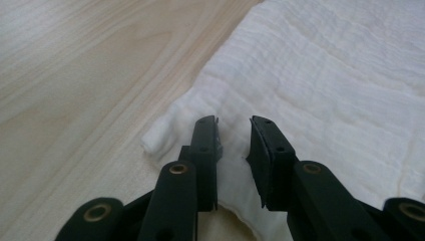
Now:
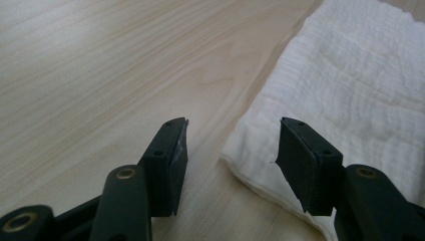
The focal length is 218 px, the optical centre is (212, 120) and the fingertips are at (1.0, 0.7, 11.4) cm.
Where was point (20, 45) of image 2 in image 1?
out of view
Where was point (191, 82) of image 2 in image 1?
[123, 39]
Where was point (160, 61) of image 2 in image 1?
[88, 21]
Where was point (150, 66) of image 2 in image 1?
[76, 27]
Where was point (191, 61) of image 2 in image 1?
[124, 18]
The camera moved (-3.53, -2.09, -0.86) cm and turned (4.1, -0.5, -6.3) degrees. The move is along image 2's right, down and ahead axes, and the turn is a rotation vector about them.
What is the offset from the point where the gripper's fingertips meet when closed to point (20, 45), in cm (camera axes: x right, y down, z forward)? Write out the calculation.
In image 1: out of view, so can't triangulate
Depth by eye ≈ 13.7 cm
Right of the camera ≈ -12.2 cm
Down from the camera ≈ -4.8 cm
From the fingertips = (right, down, depth) - fingertips = (-12.2, -4.8, 13.7) - (1.0, 0.7, 11.4) = (-13.2, -5.5, 2.3) cm
Between the fingers? no
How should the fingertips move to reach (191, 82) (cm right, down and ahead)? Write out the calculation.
In image 1: (123, 39)
Lens distortion: small
Corrected for the turn = (123, 39) rotated by (-4.1, 0.5, 6.3) degrees = (136, 48)
Shift in x = 136 - 191 = -55 px
Pixels from centre = 136 - 212 = -76 px
Depth = (focal length × move right - pixels from centre × move ahead) / shift = (218 × (-3.53) - (-76) × (-0.86)) / (-55) = (-769.54 - 65.36) / (-55) = -834.9 / (-55) = 15.2 cm
Right of the camera = (x - centre x) × depth / focal length = (191 - 212) × 15.2 / 218 = -1.5 cm
Down from the camera = (y - centre y) × depth / focal length = (82 - 120) × 15.2 / 218 = -2.6 cm
From the fingertips = (right, down, depth) - fingertips = (-1.5, -2.6, 15.2) - (1.0, 0.7, 11.4) = (-2.5, -3.3, 3.8) cm
Between the fingers? no
